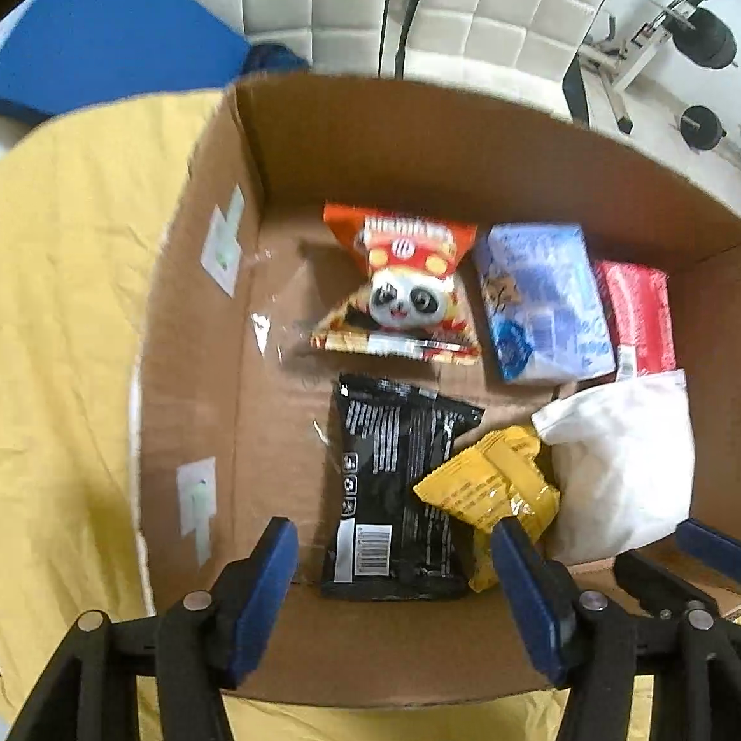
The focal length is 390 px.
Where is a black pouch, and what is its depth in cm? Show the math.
Pixel: (391, 549)
Opposite edges: (393, 599), (410, 385)
Size in the image = √((410 − 393)² + (599 − 385)²) = 215 px
Real size ≈ 12.1 cm
Depth = focal length × real size ÷ size in the image = 390 × 12.1 ÷ 215 = 21.9 cm
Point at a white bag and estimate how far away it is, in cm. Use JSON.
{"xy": [621, 440], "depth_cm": 18.6}
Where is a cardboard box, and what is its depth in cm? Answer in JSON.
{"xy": [235, 388], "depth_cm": 20.7}
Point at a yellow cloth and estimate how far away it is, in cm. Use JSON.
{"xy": [55, 466], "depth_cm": 18.6}
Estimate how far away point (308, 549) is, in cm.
21.7
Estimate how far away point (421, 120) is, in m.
0.145
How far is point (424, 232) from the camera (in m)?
0.180
